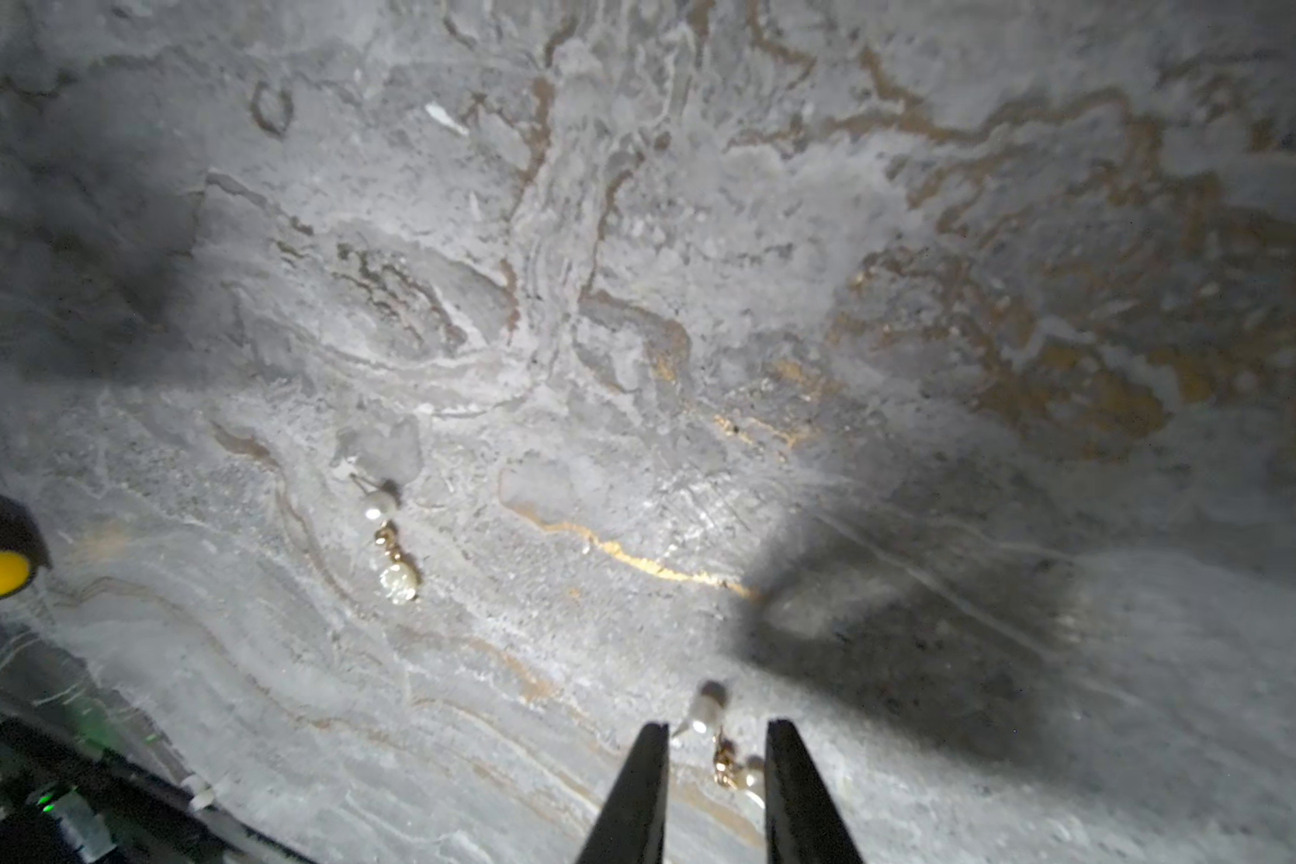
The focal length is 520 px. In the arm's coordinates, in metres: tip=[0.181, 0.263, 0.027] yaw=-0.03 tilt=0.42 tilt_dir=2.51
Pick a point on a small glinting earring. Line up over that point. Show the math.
Small glinting earring: at (400, 580)
Where the gripper would land: (758, 685)
Offset right in the image ≈ -0.100 m
Offset up in the image ≈ 0.007 m
Image right, in the arm's axes = (cos(yaw), sin(yaw)) = (cos(-0.03), sin(-0.03)) = (1.000, -0.030)
Image up, in the arm's axes = (-sin(yaw), cos(yaw)) = (0.030, 1.000)
Move = offset right * image right + offset up * image up = -0.100 * (1.000, -0.030) + 0.007 * (0.030, 1.000) = (-0.100, 0.010) m
New position = tip + move = (0.181, 0.263) + (-0.100, 0.010) = (0.081, 0.273) m
Distance to move = sqrt((-0.100)^2 + 0.010^2) = 0.100 m
Already lined up (within 0.02 m)? 0.100 >= 0.02, so no
